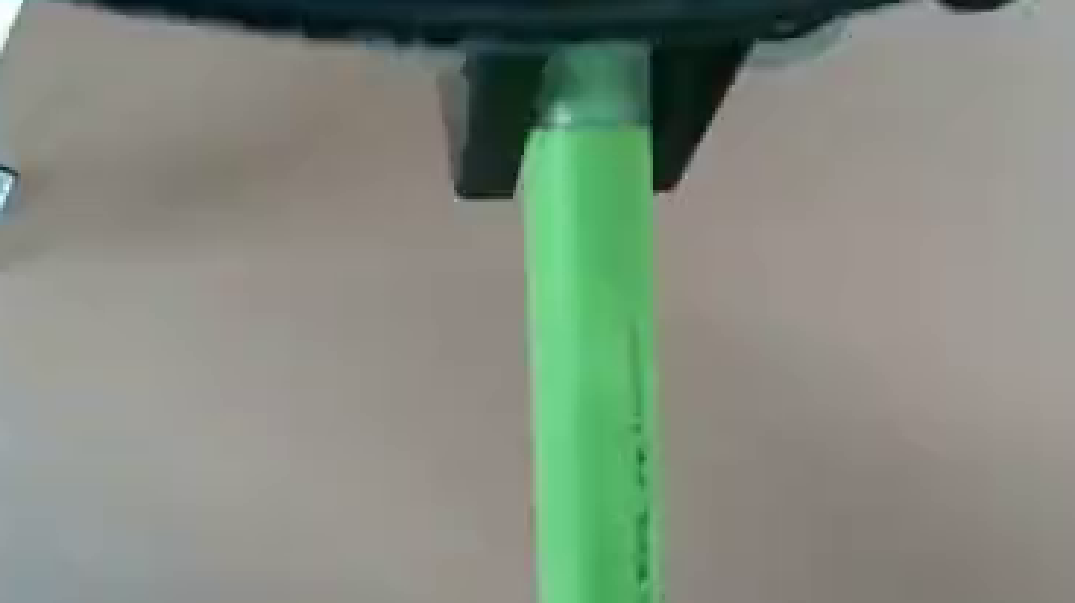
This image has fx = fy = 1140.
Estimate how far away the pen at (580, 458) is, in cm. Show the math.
True size ≈ 1.5 cm
Endpoints: (534, 459), (657, 457)
Size in pixels = √((657 − 534)² + (459 − 457)²) = 123 px
Depth = focal length × true size ÷ size in pixels = 1140 × 1.5 ÷ 123 = 13.9 cm
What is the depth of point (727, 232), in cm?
54.5
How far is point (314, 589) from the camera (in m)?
0.54
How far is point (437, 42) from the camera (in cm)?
8.1
